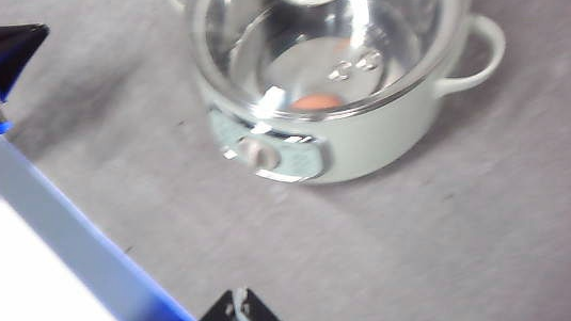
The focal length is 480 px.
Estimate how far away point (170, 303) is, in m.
0.483
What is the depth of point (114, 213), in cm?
53.2
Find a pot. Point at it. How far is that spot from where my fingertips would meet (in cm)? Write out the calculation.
Where the fingertips would meet: at (238, 302), depth ~ 13.4 cm
Pot: at (369, 151), depth ~ 42.7 cm
Ahead = object depth - fingertip depth = 42.7 - 13.4 = 29.3 cm
Right of the fingertips ~ 11.6 cm
Down from the fingertips ~ -7.7 cm
Total distance = sqrt(ahead**2 + right**2 + down**2) = sqrt(29.3**2 + 11.6**2 + (-7.7)**2) = 32.4 cm
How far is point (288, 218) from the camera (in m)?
0.495
